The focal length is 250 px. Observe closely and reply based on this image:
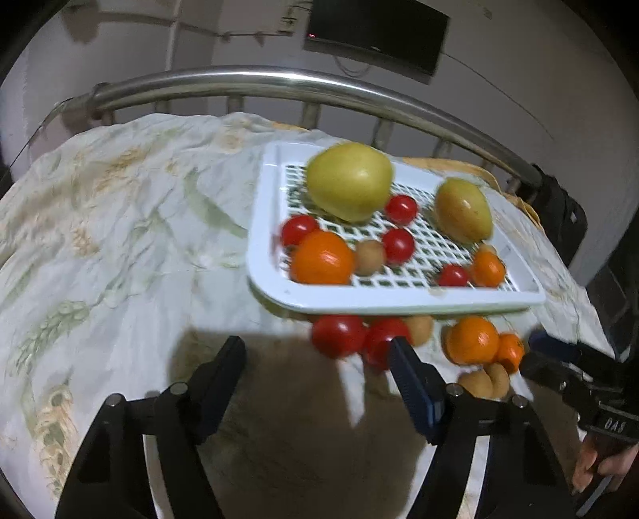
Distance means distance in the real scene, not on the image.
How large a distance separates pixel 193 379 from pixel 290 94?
417mm

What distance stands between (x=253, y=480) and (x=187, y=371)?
64 mm

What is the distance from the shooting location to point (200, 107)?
3.310ft

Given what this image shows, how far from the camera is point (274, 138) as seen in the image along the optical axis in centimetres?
31.6

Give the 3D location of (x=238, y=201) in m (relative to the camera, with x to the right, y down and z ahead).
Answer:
(-0.071, -0.067, 0.210)

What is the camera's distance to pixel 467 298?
146 millimetres

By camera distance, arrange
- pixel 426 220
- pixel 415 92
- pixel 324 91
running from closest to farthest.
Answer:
pixel 426 220 < pixel 324 91 < pixel 415 92

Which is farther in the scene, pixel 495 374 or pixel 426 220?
pixel 426 220

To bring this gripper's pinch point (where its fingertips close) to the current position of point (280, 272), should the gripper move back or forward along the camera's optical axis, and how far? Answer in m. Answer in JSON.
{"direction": "forward", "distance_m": 0.033}

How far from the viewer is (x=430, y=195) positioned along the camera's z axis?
0.327 meters

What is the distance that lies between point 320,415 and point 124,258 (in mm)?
171

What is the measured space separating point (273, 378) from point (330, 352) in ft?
0.112

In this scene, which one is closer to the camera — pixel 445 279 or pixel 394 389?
pixel 394 389

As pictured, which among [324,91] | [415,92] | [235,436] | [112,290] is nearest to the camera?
[235,436]

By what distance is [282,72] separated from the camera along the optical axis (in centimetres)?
29.8

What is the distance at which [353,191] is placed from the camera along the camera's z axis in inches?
7.12

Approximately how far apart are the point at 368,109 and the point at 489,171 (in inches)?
13.34

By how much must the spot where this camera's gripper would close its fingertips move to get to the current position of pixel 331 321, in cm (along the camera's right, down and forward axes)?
(0.9, -1.0, -0.2)

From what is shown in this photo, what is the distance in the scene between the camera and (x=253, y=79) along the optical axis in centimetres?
29.4

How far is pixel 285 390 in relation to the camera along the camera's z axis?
11.5 centimetres

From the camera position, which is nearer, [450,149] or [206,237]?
[206,237]

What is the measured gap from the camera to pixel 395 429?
0.357 ft

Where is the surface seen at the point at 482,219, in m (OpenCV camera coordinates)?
(0.177, -0.059, 0.212)

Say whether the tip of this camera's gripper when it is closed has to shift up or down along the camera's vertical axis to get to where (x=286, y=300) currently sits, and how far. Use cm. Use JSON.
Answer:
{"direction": "up", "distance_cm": 2.2}

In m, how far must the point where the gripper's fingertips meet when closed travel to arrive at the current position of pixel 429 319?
0.075

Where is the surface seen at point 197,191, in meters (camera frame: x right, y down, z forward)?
(-0.117, -0.083, 0.215)

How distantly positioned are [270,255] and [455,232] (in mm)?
205
